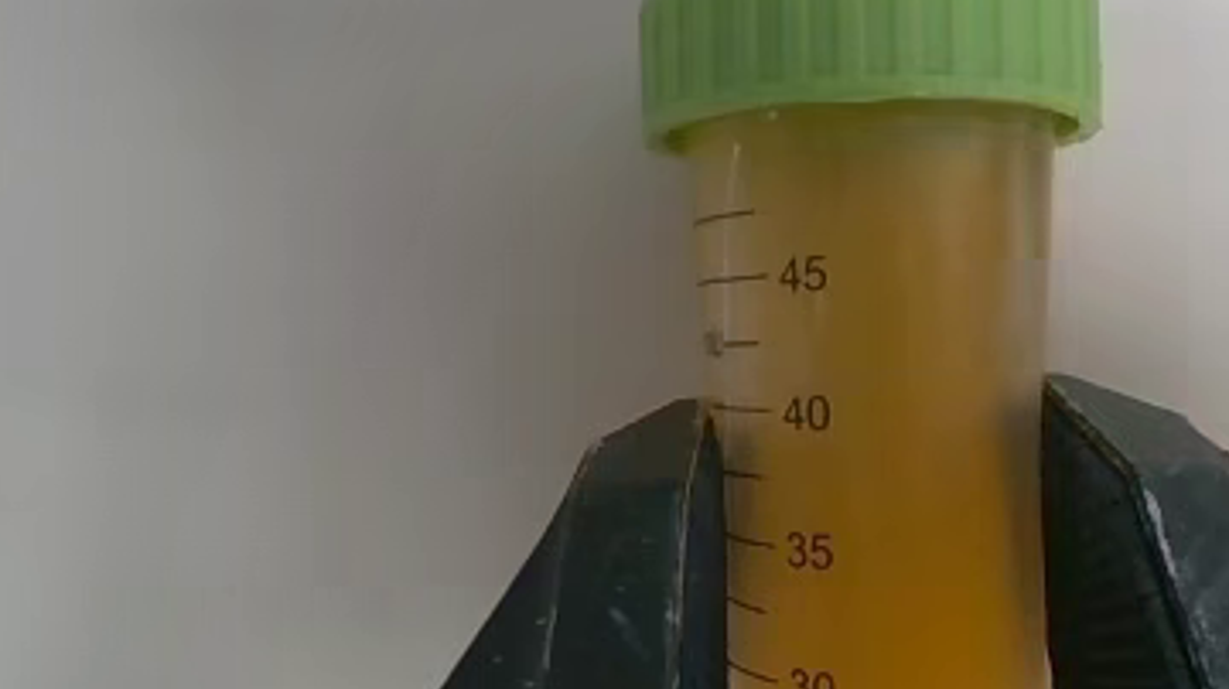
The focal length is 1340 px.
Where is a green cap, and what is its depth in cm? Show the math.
Position in the image: (855, 15)
Endpoints: (642, 37), (1096, 30)
Span in pixels = sqrt((1096 - 642)**2 + (37 - 30)**2) = 454 px
Actual span ~ 3.1 cm
Depth = focal length * actual span / span in pixels = 1340 * 3.1 / 454 = 9.1 cm
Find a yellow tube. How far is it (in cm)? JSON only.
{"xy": [868, 237], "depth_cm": 8.8}
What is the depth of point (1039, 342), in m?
0.095
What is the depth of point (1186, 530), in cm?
7.4
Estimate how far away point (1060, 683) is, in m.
0.090
